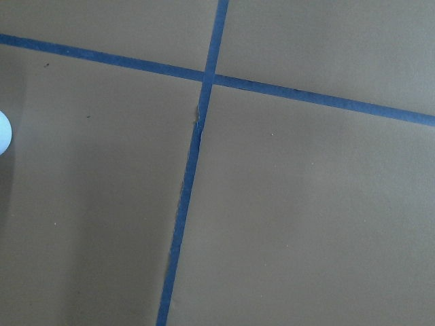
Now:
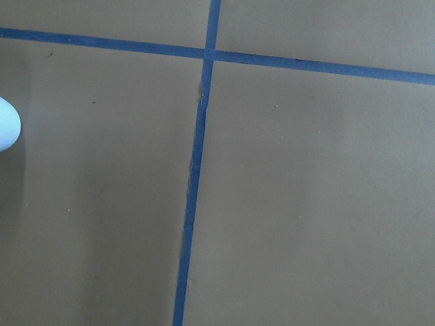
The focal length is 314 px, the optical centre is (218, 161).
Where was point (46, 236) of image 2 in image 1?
[30, 248]
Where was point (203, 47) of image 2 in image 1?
[203, 69]
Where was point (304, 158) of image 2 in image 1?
[295, 188]
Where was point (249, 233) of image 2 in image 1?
[235, 259]
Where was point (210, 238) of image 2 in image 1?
[196, 261]
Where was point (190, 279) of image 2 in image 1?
[173, 301]
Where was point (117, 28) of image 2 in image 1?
[118, 43]
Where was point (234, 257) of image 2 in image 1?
[219, 281]
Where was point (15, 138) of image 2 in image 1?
[5, 148]
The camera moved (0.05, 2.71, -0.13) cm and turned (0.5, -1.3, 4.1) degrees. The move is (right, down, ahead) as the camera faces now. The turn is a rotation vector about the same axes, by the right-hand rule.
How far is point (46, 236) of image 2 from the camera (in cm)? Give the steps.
Same point in image 1: (30, 248)
Lens distortion: small
Without the rotation = (30, 248) rotated by (-0.5, 1.3, -4.1) degrees = (46, 263)
Parallax in y = 263 - 236 = 27 px
Pixels from centre = 263 - 161 = 102 px
Depth = (focal length × move down - pixels from centre × move ahead) / parallax = (314 × 2.71 - 102 × (-0.13)) / 27 = (850.94 - (-13.26)) / 27 = 864.2 / 27 = 32.0 cm
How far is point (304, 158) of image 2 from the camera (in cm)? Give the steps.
Same point in image 1: (295, 188)
Lens distortion: small
Without the rotation = (295, 188) rotated by (-0.5, 1.3, -4.1) degrees = (304, 185)
Parallax in y = 185 - 158 = 27 px
Pixels from centre = 185 - 161 = 24 px
Depth = (focal length × move down - pixels from centre × move ahead) / parallax = (314 × 2.71 - 24 × (-0.13)) / 27 = (850.94 - (-3.12)) / 27 = 854.06 / 27 = 31.6 cm
